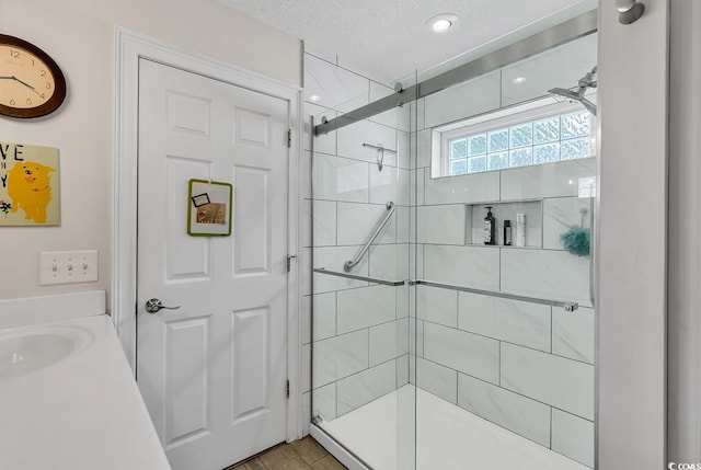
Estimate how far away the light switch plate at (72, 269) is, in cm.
126.4
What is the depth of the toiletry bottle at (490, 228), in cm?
206.1
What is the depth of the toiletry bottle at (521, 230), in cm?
193.3
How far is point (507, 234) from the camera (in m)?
2.00
